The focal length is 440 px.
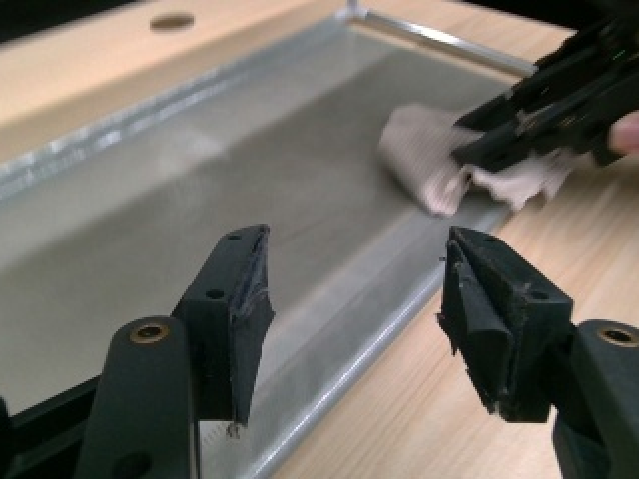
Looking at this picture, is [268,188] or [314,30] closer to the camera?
[268,188]

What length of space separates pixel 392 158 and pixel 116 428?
0.251 m

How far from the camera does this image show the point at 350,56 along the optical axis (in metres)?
0.406

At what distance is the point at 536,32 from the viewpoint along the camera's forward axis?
17.16 inches

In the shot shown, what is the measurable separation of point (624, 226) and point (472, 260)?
0.713 ft

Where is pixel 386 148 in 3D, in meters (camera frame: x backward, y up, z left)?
(-0.287, 0.060, -0.044)

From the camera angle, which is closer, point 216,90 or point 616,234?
point 616,234

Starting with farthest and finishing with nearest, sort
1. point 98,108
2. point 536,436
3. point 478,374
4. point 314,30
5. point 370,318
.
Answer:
point 314,30 → point 98,108 → point 370,318 → point 536,436 → point 478,374

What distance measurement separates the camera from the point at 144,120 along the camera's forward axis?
340 millimetres

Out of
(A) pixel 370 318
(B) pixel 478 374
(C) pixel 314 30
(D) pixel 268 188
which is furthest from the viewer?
(C) pixel 314 30

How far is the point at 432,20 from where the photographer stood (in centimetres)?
46.0

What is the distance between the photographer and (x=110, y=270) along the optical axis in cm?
23.9

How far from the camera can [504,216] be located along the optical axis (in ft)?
0.855

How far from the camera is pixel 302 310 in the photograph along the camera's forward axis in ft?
0.717

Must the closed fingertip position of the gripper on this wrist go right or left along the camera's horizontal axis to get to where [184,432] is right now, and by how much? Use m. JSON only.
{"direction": "left", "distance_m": 0.026}

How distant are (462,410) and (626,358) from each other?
0.439 feet

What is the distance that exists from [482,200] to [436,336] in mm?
104

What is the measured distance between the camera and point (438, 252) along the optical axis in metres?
0.242

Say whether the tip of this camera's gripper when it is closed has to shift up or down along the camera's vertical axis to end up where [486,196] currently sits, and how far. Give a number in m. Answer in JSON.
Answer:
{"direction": "up", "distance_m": 0.035}

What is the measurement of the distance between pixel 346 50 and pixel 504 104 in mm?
189

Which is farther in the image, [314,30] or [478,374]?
[314,30]

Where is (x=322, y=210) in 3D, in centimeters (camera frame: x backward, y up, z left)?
(-26.7, 1.8, -0.2)

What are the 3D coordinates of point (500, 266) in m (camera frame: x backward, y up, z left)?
(-0.085, -0.005, -0.036)

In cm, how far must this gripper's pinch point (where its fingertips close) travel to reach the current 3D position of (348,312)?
10.8

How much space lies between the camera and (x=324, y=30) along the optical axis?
0.445 metres

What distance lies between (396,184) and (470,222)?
0.175 feet

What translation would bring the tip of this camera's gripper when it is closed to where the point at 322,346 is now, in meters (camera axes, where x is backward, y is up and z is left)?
(-0.091, -0.043, 0.009)
